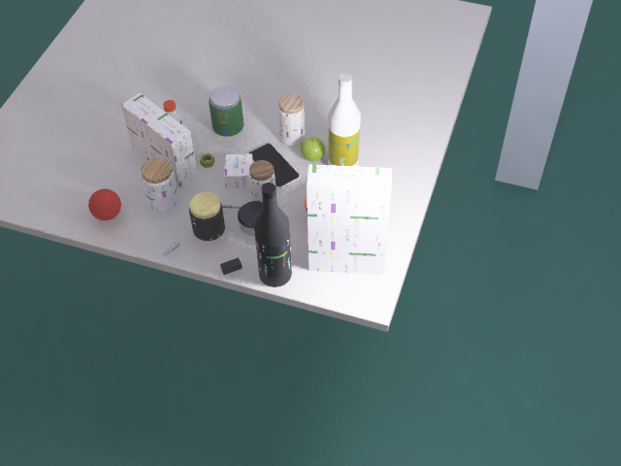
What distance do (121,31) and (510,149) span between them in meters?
1.479

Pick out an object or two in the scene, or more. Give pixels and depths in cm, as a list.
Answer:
- box (237, 171): 215.5 cm
- bottle (343, 126): 205.4 cm

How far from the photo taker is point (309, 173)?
180.4 cm

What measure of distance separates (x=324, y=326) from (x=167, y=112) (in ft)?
3.583

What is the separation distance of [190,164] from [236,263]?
30.8 centimetres

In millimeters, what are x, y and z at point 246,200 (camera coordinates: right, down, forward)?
(-156, -80, 2159)

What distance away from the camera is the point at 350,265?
6.553 feet

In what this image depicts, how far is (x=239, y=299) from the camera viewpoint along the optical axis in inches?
120.46

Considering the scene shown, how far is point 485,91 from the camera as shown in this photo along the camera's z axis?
3.686m

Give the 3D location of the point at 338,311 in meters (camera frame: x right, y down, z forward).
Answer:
(0.062, 0.174, 1.957)

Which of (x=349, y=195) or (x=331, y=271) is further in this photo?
(x=331, y=271)

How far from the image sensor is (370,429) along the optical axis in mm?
2751

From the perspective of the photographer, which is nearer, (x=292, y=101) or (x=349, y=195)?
(x=349, y=195)

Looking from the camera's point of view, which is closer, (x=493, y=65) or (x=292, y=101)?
(x=292, y=101)

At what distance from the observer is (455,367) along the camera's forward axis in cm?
288.3

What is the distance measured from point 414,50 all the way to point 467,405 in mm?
1128

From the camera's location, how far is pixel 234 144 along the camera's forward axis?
227.7 centimetres

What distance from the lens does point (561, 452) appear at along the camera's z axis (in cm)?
269.5
